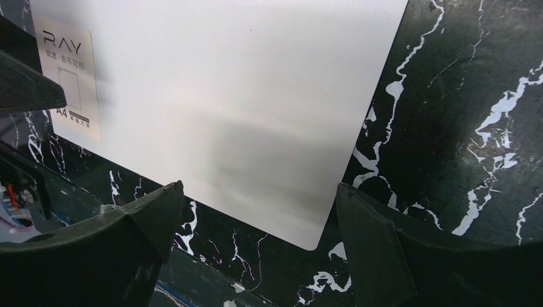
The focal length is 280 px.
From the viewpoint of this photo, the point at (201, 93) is 6.4 in away.
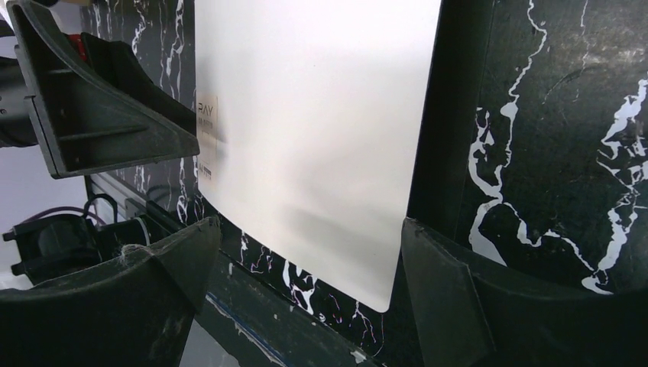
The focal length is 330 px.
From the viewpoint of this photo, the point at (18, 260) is 14.4 in away.
